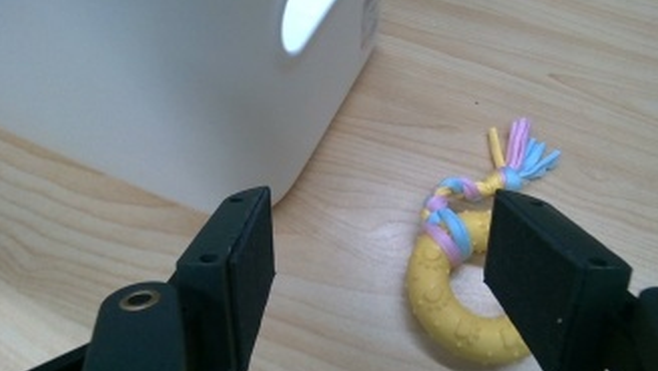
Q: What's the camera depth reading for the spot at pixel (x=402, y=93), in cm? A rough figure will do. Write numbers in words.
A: Twenty-seven centimetres
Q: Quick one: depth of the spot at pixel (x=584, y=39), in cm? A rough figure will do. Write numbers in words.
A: Twenty-eight centimetres
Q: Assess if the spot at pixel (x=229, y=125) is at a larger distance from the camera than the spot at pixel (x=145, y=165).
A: No
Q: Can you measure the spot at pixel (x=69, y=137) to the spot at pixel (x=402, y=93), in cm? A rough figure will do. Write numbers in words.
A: Eighteen centimetres
